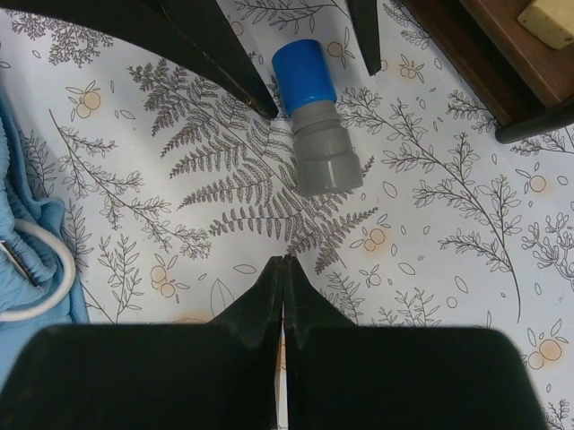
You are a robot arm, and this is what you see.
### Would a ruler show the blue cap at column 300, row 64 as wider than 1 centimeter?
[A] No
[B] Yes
[B]

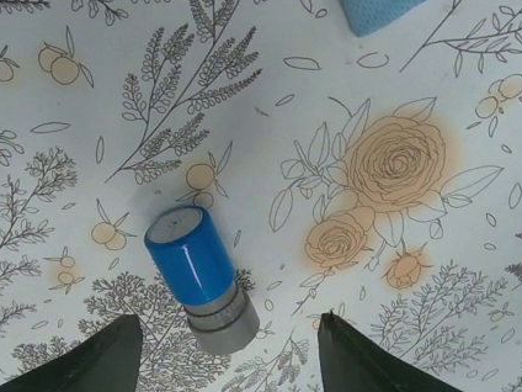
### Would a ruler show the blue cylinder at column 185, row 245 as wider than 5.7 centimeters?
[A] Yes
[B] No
[B]

